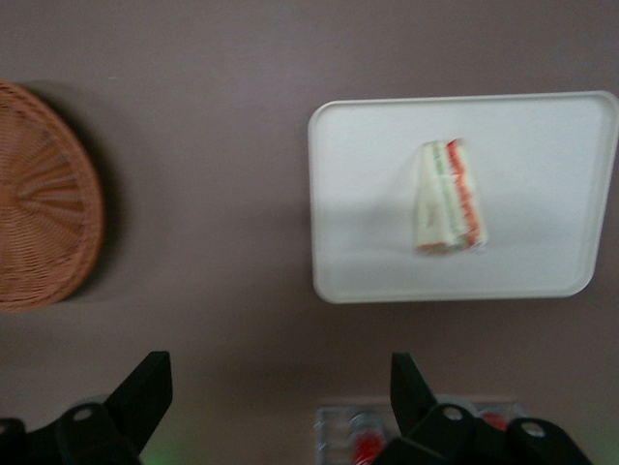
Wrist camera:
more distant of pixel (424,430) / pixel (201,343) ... Pixel (201,343)
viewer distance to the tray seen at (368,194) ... 0.484 metres
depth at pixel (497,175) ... 0.472 metres
